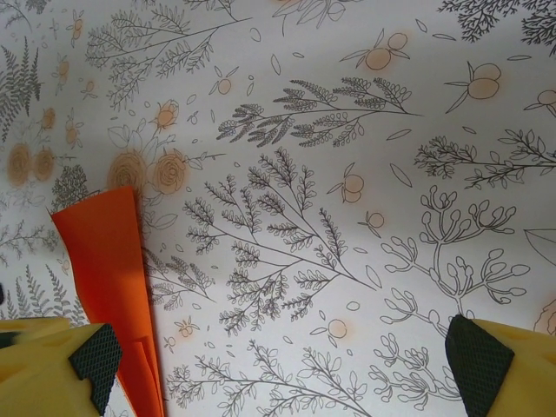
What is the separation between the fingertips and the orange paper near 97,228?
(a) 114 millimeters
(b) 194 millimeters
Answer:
b
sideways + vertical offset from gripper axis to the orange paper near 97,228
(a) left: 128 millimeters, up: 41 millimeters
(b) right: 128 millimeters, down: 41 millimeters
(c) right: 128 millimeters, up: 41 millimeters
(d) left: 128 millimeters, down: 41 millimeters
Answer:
d
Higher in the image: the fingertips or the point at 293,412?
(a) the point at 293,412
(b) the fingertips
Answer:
b
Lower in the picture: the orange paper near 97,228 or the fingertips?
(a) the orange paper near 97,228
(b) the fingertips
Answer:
b
